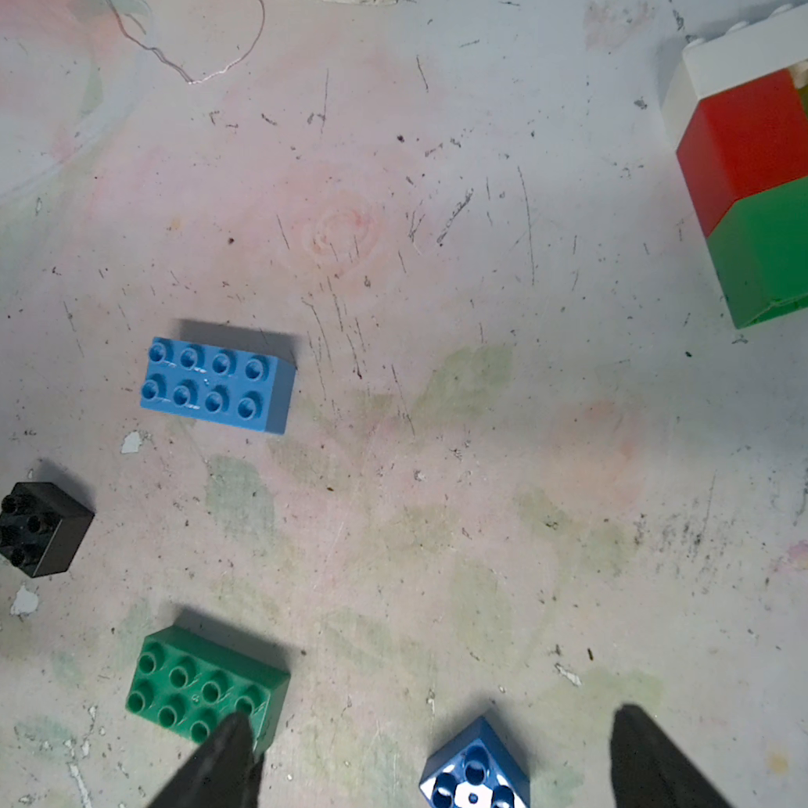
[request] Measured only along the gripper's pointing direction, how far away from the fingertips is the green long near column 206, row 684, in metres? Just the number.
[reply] 0.092
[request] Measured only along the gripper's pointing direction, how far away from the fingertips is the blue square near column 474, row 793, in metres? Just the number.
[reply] 0.061
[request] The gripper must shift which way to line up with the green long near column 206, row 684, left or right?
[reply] left
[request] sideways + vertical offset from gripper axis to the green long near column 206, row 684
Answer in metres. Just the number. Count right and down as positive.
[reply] [-0.092, 0.103]
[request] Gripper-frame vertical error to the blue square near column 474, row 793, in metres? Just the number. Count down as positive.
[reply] 0.120
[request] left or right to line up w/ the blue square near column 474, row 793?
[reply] right
